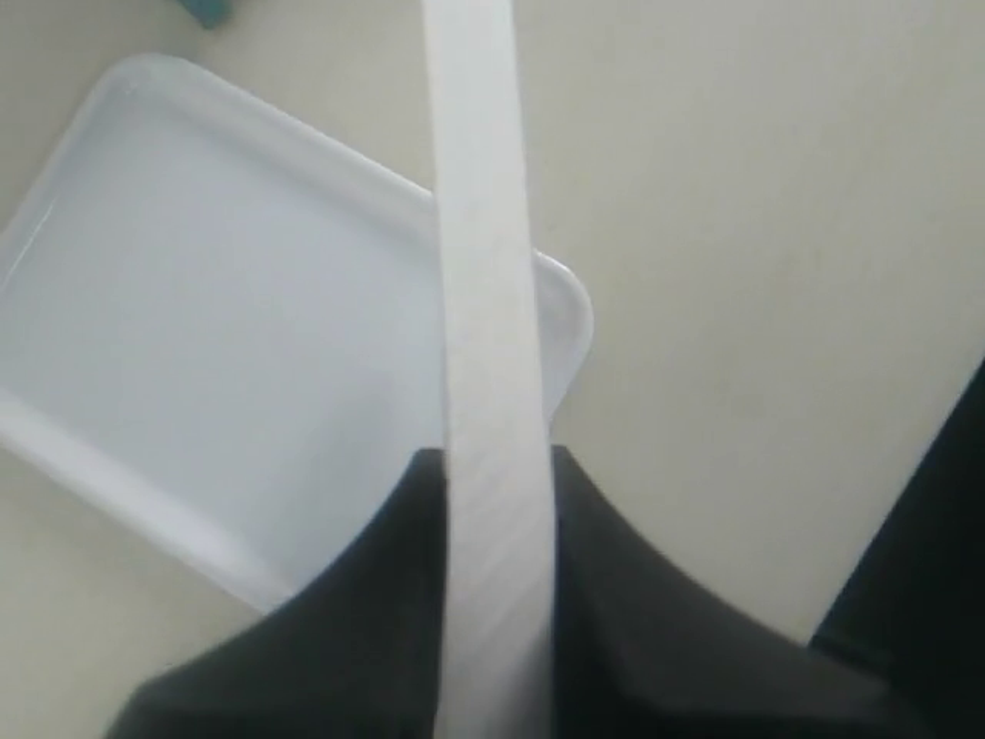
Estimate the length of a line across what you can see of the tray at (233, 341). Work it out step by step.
Physical size ≈ 20.2 cm
Edge pixels: (113, 514), (342, 145)
Size in pixels = √((342 − 113)² + (514 − 145)²) = 434 px
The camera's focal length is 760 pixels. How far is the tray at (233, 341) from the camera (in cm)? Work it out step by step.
Distance from the camera = focal length × physical size / size in pixels = 760 × 20.2 / 434 = 35.4 cm
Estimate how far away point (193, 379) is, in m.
0.357
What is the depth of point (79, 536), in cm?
35.4
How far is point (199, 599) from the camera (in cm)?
34.6
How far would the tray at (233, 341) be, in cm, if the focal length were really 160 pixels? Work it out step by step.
Distance from the camera = focal length × physical size / size in pixels = 160 × 20.2 / 434 = 7.4 cm
